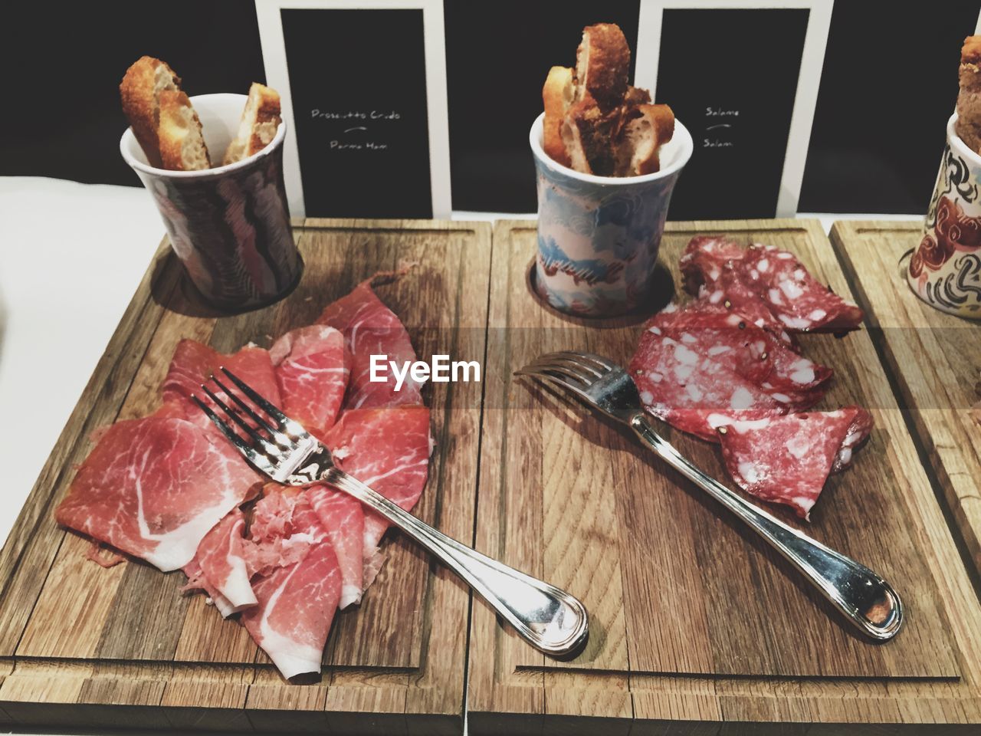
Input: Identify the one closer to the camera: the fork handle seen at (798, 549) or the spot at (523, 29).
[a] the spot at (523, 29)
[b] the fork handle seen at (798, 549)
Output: b
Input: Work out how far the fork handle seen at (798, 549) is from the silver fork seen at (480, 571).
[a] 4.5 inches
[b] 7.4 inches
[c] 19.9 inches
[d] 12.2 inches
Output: a
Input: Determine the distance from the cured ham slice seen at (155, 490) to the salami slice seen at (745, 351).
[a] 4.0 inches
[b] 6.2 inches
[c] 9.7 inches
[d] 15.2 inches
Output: c
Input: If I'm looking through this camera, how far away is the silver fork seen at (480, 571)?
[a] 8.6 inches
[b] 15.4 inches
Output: b
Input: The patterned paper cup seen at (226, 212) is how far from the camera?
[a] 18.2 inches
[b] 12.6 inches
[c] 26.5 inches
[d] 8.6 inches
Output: a
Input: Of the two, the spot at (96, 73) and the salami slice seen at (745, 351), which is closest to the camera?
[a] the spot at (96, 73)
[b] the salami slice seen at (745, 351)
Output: b
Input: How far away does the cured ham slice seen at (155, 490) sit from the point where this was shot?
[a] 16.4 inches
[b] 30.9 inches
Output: a
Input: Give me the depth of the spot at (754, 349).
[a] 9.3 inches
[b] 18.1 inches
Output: b
